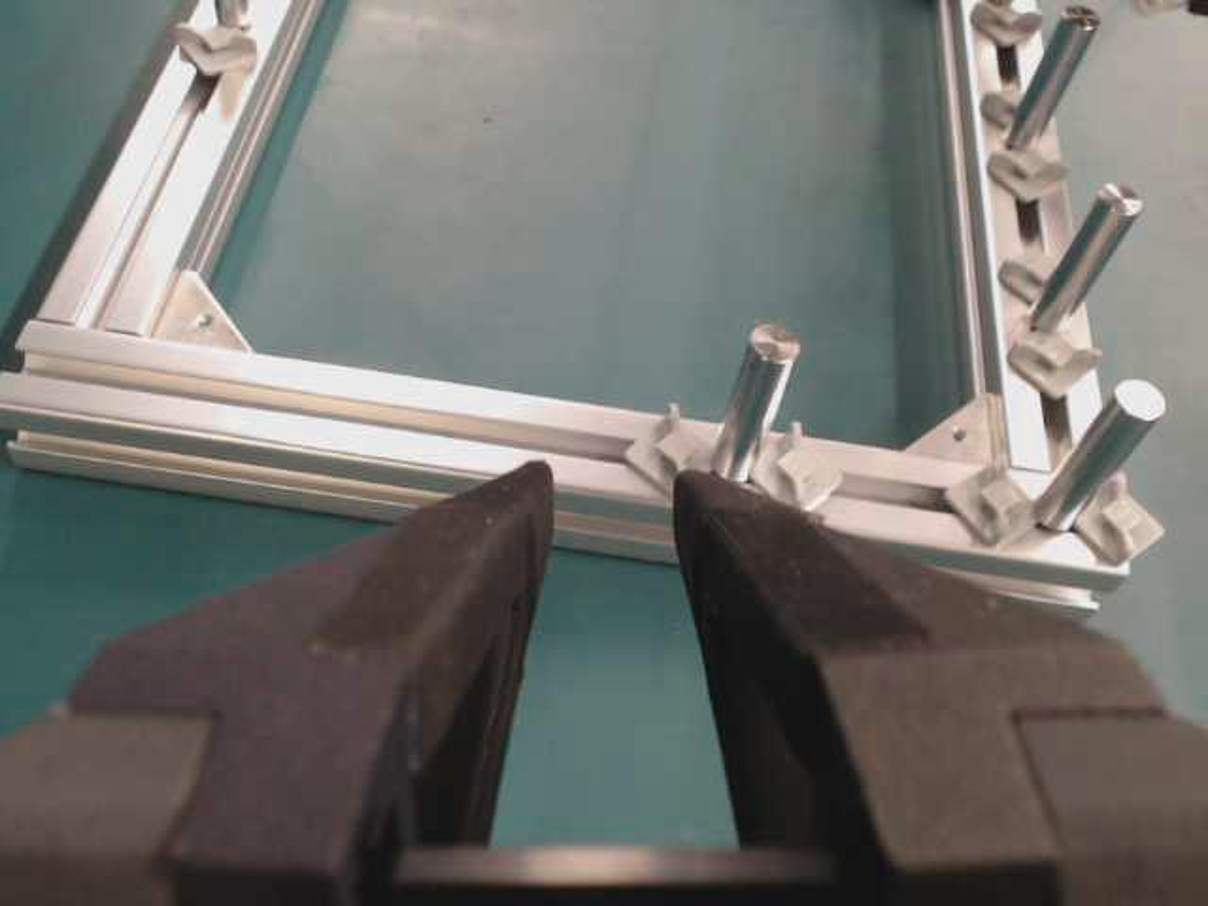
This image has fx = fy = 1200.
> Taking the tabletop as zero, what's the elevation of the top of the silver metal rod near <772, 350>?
Roughly 7.7 cm.
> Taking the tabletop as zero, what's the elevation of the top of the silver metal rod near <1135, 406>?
Roughly 7.8 cm.
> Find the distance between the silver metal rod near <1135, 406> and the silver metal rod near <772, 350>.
Roughly 8.8 cm.
